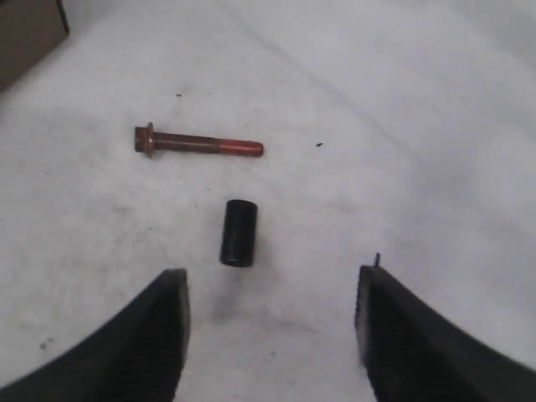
(1) How long is the bare black sleeve (cm)?
Solution: 3.6
(2) Work out how far the loose copper bolt is from the camera's viewpoint. Measure in cm.
Solution: 23.4
(3) What would you say the width of the bare black sleeve is (cm)?
Solution: 1.8
